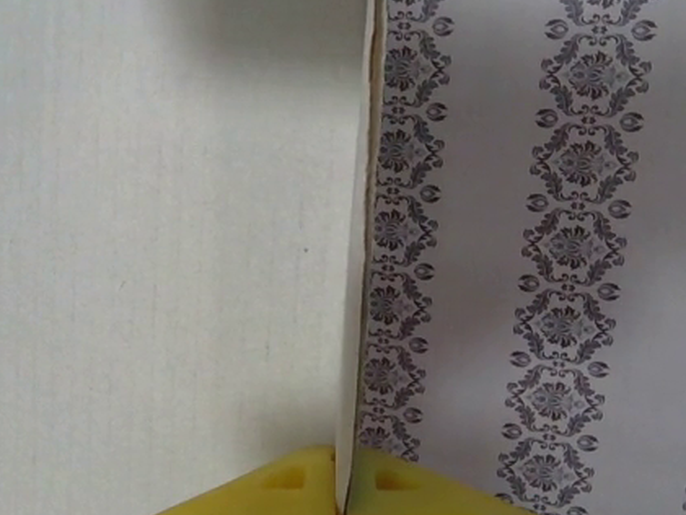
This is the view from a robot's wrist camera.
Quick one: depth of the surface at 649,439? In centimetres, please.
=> 47.8
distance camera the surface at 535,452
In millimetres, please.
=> 501
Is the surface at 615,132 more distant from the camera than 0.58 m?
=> No.
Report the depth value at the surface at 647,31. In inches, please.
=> 16.7
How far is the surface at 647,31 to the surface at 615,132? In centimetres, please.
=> 6.8
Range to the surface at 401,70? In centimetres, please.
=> 46.4
